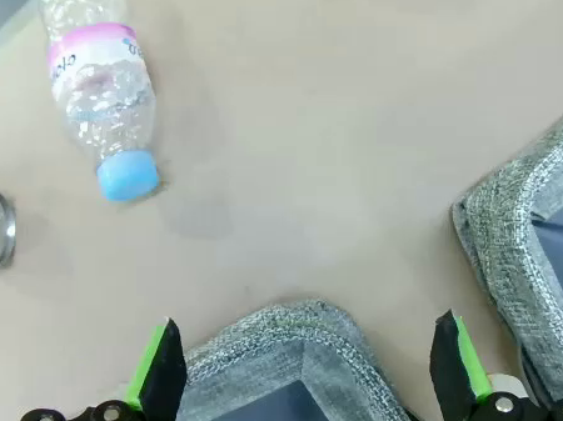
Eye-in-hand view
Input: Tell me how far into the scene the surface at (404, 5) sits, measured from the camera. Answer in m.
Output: It's 0.247 m away.
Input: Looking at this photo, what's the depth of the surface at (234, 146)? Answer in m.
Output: The surface at (234, 146) sits about 0.253 m away.
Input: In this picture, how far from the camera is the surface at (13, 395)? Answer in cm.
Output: It's roughly 26.0 cm from the lens.
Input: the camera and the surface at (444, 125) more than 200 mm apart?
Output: yes
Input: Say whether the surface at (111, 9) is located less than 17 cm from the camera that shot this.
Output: no
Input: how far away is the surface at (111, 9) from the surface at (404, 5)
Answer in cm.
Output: Straight line: 17.6 cm.
